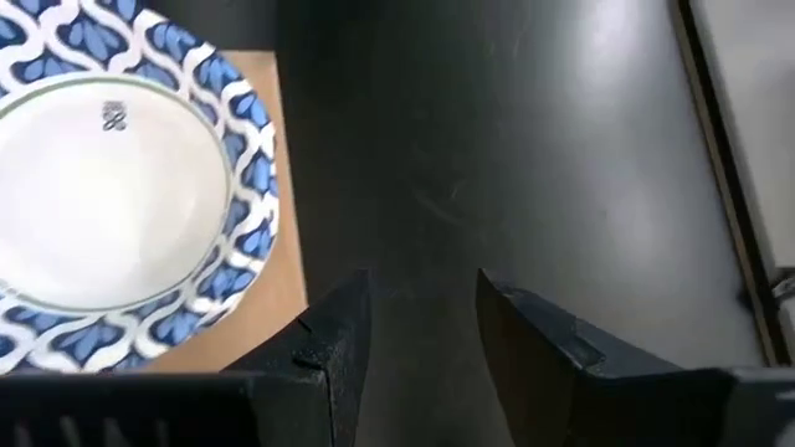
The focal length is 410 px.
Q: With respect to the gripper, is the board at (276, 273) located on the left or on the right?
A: left
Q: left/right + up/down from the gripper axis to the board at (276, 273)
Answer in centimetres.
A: left: 9.2, down: 7.2
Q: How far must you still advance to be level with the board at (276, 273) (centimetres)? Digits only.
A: 14.6
